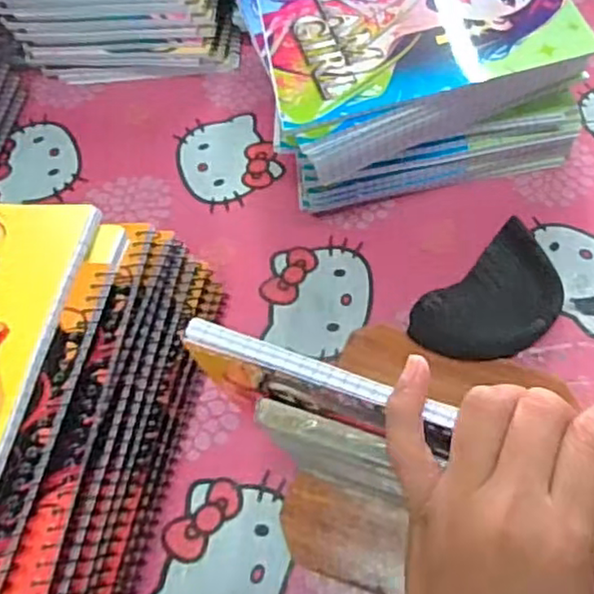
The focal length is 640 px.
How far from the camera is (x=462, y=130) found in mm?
408

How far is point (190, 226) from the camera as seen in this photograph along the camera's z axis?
0.496 m

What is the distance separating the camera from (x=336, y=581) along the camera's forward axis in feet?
1.276

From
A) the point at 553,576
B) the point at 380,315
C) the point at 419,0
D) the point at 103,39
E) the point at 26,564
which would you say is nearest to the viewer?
the point at 553,576

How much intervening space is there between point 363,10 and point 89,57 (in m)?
0.270

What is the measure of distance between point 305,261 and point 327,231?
2.6cm

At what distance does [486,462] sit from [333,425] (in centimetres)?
8.5

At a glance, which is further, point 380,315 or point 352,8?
point 380,315

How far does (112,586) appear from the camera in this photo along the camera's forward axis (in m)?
0.388

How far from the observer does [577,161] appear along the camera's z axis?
1.461 ft

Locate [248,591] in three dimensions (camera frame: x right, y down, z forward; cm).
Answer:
(-1.8, 14.7, 39.9)

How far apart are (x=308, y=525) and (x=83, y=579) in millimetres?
110

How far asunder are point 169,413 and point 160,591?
88mm

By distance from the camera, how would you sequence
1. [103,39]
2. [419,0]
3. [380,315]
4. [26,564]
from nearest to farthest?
[26,564] → [419,0] → [380,315] → [103,39]

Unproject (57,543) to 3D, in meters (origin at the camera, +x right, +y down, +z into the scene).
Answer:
(-0.095, 0.097, 0.337)

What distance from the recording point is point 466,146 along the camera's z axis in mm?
423

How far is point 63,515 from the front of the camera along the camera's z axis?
0.339 metres

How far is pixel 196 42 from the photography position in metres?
0.523

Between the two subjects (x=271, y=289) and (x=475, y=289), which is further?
(x=271, y=289)

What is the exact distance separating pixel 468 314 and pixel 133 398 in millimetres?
196

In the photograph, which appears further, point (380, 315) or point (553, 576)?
point (380, 315)

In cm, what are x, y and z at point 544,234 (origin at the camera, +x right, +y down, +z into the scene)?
(17.6, -4.4, 43.2)

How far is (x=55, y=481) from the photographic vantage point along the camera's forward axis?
33.9 cm
